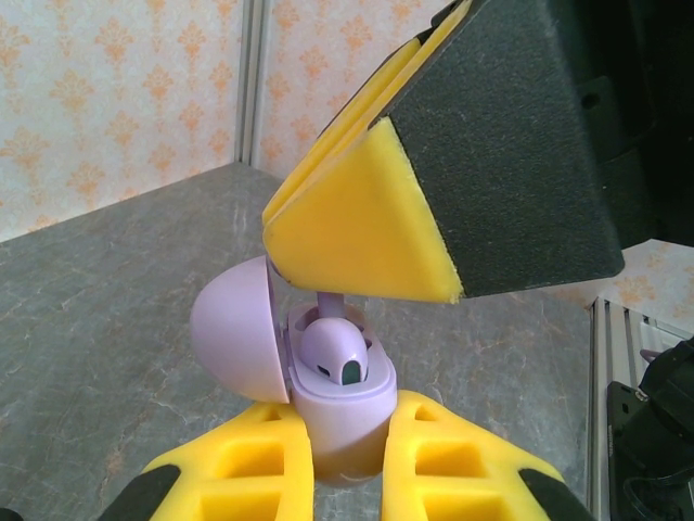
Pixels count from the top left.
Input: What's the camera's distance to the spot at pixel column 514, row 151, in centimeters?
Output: 7.0 centimeters
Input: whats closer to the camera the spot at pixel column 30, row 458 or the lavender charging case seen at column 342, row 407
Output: The lavender charging case seen at column 342, row 407
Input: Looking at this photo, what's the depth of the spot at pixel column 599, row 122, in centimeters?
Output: 7.8 centimeters
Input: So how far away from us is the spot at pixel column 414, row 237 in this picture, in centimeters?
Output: 7.3 centimeters
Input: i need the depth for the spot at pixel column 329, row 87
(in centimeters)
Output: 77.5 centimeters
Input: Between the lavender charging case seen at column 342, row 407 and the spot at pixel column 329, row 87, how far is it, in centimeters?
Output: 78.0 centimeters
